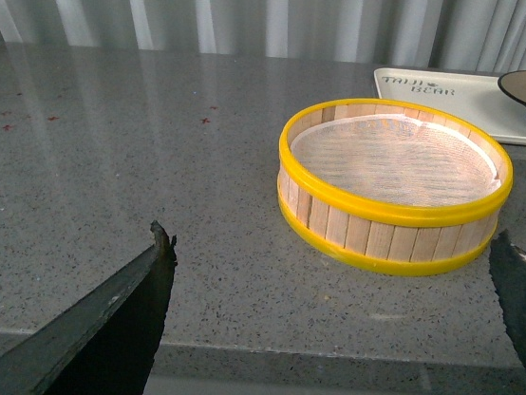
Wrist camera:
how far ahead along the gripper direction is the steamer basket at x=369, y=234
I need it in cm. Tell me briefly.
Estimated 14.8 cm.
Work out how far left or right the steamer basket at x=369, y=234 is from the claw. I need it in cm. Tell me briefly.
Probably 4.8 cm right.
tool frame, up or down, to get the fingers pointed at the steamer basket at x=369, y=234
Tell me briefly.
Go down.
